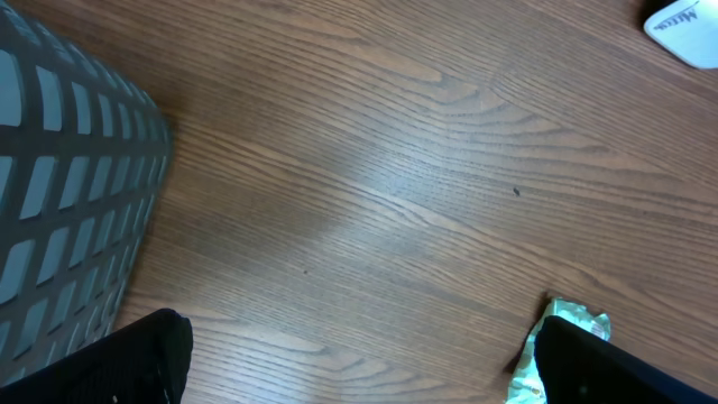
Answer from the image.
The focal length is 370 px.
How far to the left or right of where the gripper is pointing is the grey basket seen at column 85, row 144?
A: 12.4 cm left B: 12.4 cm right
Answer: A
In the gripper's camera frame: up or down to point at the grey basket seen at column 85, row 144?
A: up B: down
Answer: A
